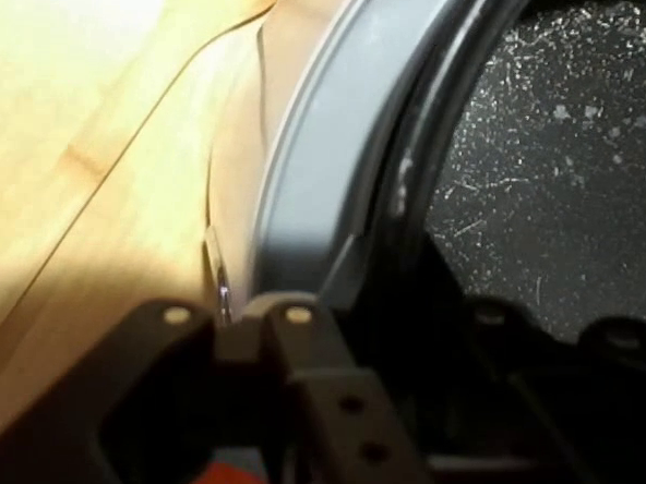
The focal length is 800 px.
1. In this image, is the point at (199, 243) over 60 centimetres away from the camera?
No
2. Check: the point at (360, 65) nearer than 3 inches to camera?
No
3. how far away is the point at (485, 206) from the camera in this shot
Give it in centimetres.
22.4 centimetres
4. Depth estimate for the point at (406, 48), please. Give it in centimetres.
15.3 centimetres
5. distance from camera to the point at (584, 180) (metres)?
0.228 metres
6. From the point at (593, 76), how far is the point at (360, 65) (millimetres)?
96 millimetres
